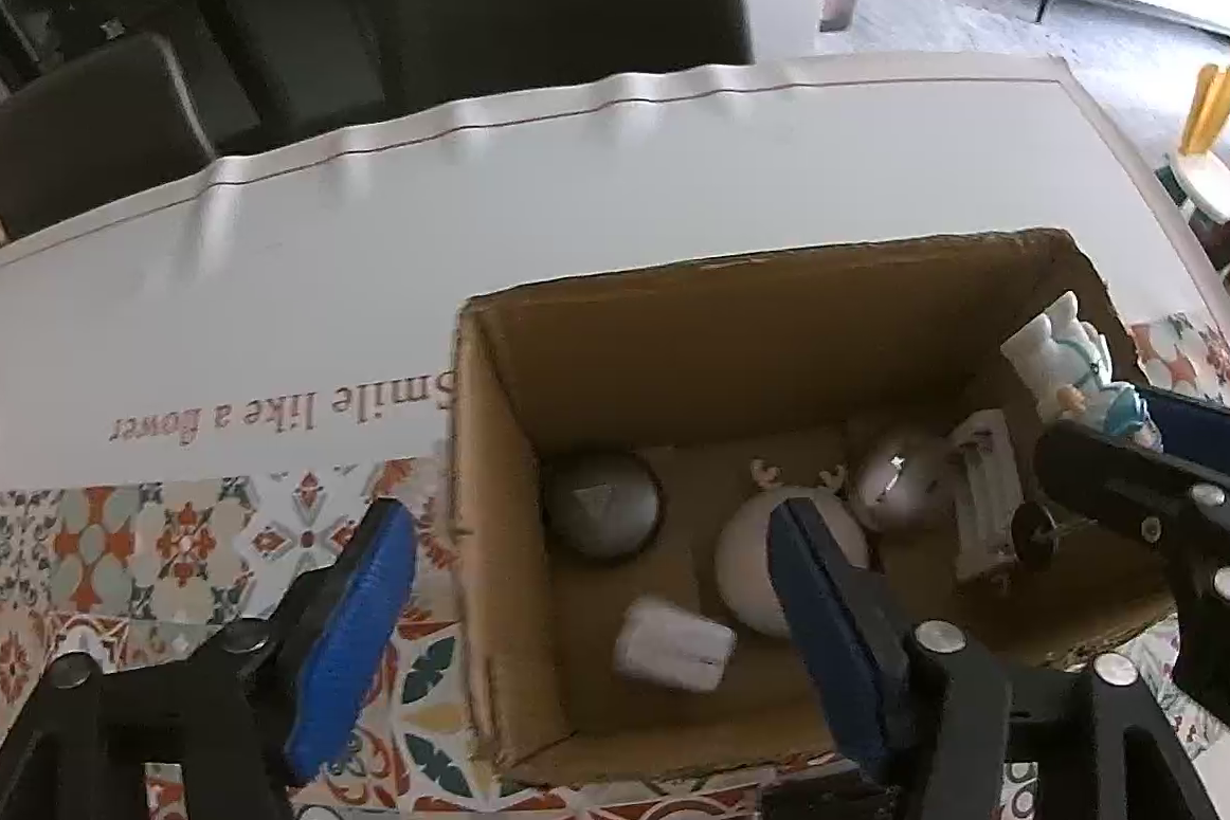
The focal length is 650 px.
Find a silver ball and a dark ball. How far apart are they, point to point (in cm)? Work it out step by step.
Silver ball: at (901, 481), depth ≈ 27.0 cm
Dark ball: at (604, 503), depth ≈ 28.7 cm
Difference in the image plane ≈ 13.6 cm
Depth difference = 28.7 - 27.0 = 1.7 cm
Total distance = sqrt(difference in the image plane^2 + depth difference^2) = sqrt(13.6^2 + 1.7^2) = 13.7 cm
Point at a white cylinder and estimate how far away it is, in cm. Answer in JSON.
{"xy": [673, 645], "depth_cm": 24.1}
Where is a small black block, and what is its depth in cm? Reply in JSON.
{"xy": [821, 804], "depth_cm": 21.8}
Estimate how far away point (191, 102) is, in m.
0.510
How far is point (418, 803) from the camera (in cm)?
25.3
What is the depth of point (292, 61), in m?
1.363
